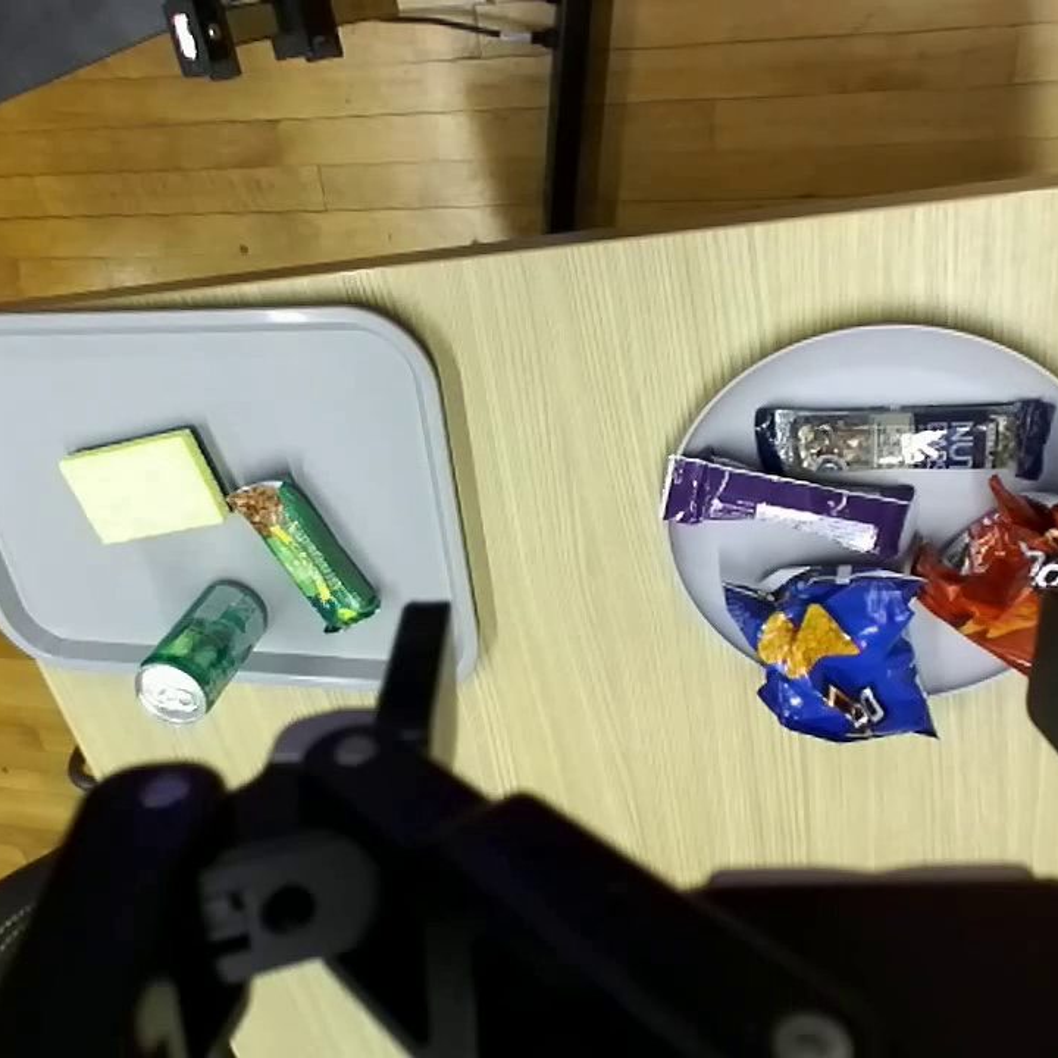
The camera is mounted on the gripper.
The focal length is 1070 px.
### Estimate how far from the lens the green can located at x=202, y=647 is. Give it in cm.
75.3 centimeters.

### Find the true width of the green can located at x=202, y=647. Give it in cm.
5.3 centimeters.

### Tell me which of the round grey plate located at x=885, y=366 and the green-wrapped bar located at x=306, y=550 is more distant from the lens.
The green-wrapped bar.

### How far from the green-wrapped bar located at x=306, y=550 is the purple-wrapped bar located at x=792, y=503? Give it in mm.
335 millimeters.

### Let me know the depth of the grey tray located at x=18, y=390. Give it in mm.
768 millimeters.

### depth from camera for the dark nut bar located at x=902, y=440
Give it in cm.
61.8 centimeters.

